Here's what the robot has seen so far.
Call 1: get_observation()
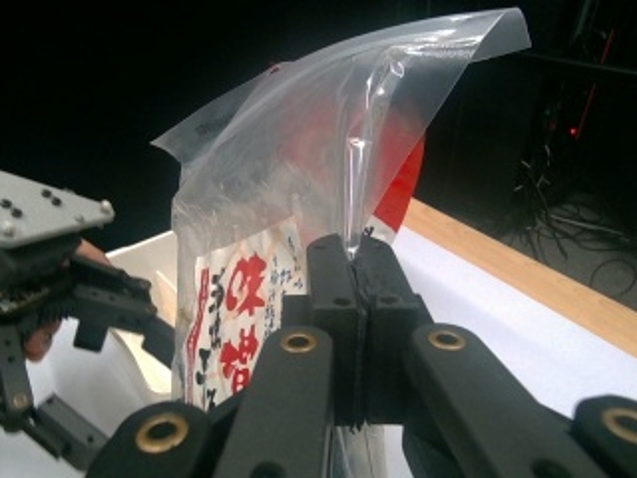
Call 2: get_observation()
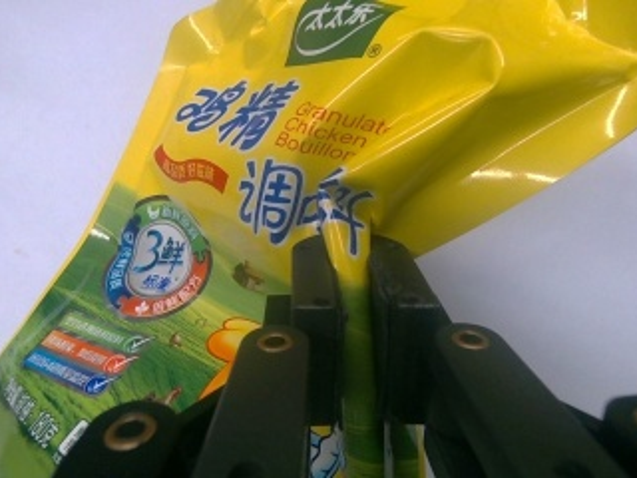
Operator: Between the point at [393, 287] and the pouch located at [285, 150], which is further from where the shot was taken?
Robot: pouch located at [285, 150]
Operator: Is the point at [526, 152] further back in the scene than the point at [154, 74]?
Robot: Nope
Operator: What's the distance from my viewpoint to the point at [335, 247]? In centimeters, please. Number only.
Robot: 9.4
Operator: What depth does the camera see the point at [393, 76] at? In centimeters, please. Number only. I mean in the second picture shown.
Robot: 9.7
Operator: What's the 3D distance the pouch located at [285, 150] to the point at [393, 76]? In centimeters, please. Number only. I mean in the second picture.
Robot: 3.2
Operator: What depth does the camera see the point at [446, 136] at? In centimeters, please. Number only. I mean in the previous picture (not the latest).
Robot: 164.7
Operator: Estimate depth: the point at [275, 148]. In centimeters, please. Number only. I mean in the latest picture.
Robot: 11.4
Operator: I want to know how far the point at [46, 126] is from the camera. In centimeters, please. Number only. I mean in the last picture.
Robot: 21.2
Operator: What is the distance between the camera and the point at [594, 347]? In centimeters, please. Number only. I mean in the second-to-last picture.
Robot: 41.0
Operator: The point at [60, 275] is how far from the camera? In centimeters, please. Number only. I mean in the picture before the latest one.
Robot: 24.1
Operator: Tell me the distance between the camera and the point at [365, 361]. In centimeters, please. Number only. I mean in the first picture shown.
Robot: 7.8
